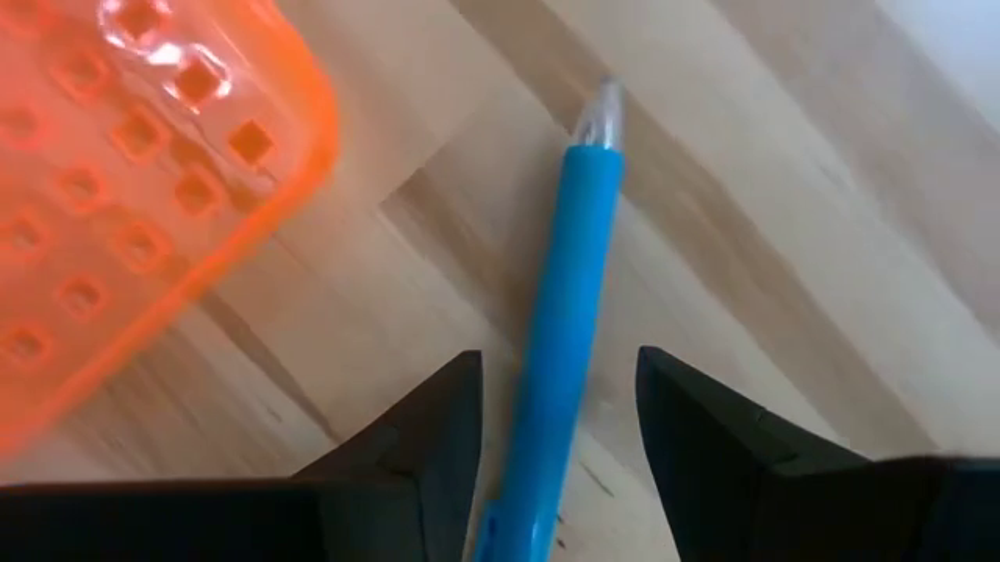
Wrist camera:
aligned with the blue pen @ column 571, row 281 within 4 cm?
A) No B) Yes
B)
